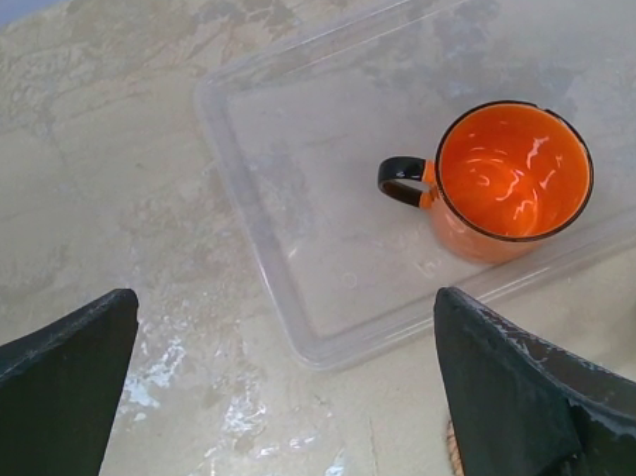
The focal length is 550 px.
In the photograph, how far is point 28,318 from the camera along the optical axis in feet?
1.333

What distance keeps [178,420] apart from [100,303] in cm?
27.9

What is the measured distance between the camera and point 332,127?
426 millimetres

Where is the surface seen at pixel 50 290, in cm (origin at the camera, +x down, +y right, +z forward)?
(4.0, -20.1, 41.1)

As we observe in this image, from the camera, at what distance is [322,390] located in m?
0.378

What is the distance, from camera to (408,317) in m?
0.386

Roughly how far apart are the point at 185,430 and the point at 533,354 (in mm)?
329

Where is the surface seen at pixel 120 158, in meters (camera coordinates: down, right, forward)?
(-0.064, -0.157, 0.433)

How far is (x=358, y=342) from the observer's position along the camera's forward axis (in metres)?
0.384

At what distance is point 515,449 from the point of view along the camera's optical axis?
9.3cm

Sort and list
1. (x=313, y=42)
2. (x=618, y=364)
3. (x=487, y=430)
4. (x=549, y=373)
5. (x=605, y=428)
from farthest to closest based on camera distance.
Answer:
(x=313, y=42), (x=618, y=364), (x=487, y=430), (x=549, y=373), (x=605, y=428)

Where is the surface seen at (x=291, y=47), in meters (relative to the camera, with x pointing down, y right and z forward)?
(-0.158, -0.022, 0.446)

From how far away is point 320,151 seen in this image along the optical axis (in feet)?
1.384

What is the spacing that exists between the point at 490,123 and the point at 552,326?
146 mm

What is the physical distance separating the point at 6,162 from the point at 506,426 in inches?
18.01

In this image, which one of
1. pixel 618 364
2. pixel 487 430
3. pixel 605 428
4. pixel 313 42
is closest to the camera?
pixel 605 428

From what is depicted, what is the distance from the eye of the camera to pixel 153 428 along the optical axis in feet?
1.250

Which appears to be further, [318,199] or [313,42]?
[313,42]

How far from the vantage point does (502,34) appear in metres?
0.434

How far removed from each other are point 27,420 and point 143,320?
320 millimetres

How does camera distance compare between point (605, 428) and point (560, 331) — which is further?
point (560, 331)

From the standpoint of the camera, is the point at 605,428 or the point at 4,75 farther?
the point at 4,75

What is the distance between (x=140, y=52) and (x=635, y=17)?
1.337 ft
